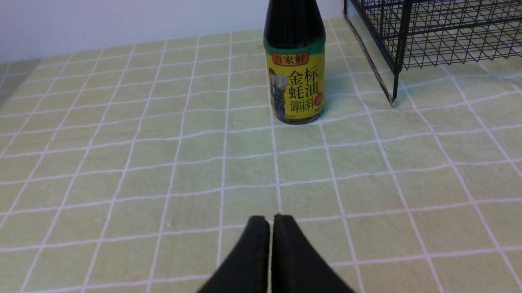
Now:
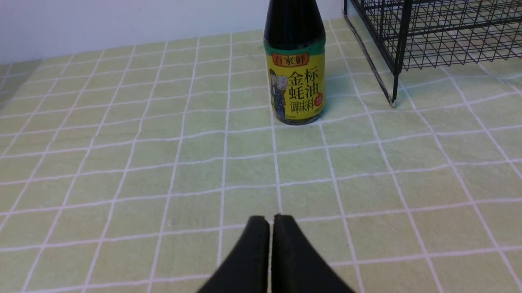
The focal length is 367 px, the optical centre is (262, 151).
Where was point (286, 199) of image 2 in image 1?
[285, 199]
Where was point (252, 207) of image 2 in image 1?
[252, 207]
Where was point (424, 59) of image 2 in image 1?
[424, 58]
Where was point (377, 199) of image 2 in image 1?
[377, 199]
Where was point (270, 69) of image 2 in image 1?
[270, 68]
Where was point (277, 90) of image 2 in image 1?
[277, 89]
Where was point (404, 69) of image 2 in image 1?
[404, 68]
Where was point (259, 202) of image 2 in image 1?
[259, 202]
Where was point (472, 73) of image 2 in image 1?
[472, 73]
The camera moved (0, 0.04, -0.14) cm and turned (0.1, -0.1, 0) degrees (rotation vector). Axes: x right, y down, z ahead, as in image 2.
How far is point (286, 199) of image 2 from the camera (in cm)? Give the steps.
Same point in image 1: (285, 199)
Lens distortion: small
With the camera's turn undone = (285, 199) rotated by (-0.1, 0.1, 0) degrees = (286, 200)
Parallax in y = 200 − 199 = 1 px, too small to triangulate
Depth by eye ≈ 30.2 cm
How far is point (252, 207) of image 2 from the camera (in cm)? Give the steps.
Same point in image 1: (252, 207)
Lens distortion: small
With the camera's turn undone = (252, 207) rotated by (-0.1, 0.1, 0) degrees = (253, 208)
Parallax in x = 253 − 252 = 1 px, too small to triangulate
Depth by eye ≈ 30.0 cm
